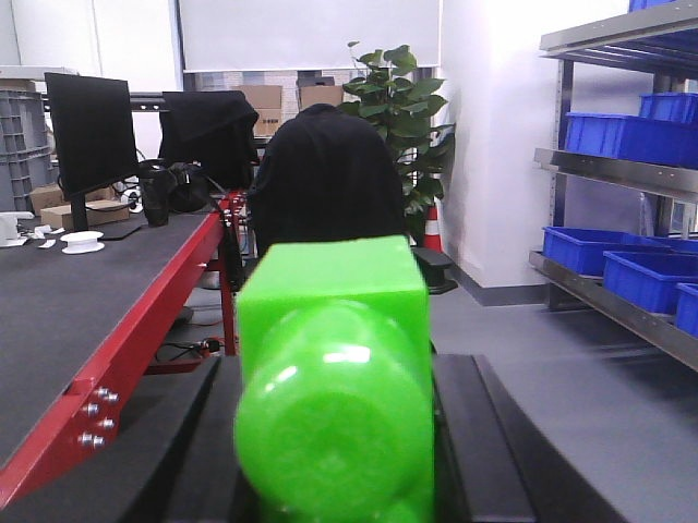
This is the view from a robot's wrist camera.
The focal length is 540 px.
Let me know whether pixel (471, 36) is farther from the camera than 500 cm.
No
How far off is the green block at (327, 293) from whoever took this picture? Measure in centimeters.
9.0
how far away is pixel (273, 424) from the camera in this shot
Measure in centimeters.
7.6
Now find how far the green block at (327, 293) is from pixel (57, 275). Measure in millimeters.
1354
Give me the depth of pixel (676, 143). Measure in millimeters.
2036
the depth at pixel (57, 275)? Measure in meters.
1.274
